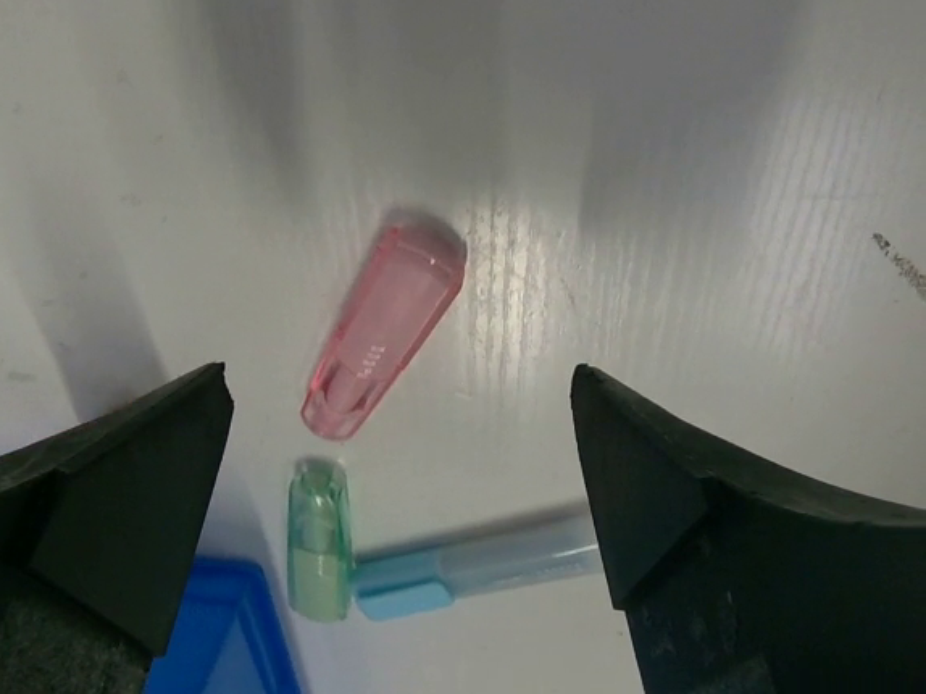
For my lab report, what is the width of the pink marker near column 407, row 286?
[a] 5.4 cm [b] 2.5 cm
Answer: b
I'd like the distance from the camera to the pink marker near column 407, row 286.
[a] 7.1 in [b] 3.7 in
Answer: a
